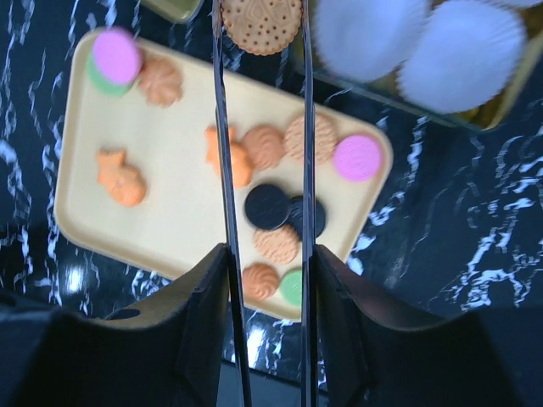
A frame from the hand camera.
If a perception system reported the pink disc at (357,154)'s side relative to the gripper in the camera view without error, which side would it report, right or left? Right.
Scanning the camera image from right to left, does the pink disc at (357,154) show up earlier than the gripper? Yes.
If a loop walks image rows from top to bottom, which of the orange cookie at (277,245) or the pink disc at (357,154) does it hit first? The pink disc.
